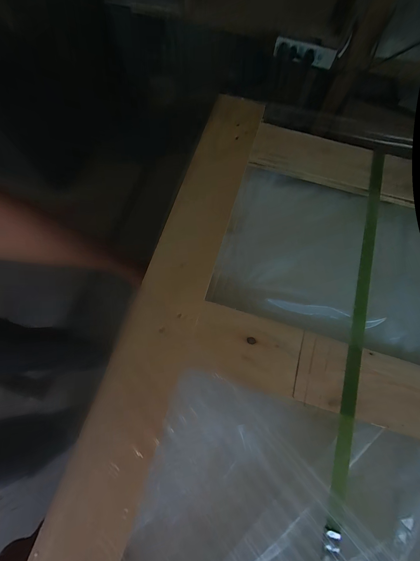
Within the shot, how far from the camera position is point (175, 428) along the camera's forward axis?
0.262 metres

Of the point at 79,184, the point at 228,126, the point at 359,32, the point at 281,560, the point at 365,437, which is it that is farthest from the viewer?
the point at 79,184

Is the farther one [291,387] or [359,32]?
[359,32]

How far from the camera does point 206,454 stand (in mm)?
259

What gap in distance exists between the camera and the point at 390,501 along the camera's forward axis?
246 mm

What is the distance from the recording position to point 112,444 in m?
0.245

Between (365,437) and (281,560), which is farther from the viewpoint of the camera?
(365,437)

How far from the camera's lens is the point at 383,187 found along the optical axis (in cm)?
35.7

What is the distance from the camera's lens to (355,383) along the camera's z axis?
0.883ft

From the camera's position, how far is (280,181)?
0.378 meters

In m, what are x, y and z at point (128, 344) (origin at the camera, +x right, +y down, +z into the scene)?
(-0.091, 0.072, 0.260)

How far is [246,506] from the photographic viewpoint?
24.6cm

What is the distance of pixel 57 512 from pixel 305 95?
4.222 ft

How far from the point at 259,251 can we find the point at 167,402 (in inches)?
9.01

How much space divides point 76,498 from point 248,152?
0.467 metres

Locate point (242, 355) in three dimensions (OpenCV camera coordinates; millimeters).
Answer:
(38, 89, 278)

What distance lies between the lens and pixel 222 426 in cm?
26.6

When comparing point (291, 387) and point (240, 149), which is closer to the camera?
point (291, 387)

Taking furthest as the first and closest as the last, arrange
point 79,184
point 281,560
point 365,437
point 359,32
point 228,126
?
point 79,184, point 359,32, point 228,126, point 365,437, point 281,560

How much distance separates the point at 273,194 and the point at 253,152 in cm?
7.0

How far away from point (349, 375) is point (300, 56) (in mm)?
1010

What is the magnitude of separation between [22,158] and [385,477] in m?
1.595

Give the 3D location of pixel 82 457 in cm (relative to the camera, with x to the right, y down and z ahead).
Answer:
(-12.8, 17.7, 23.4)
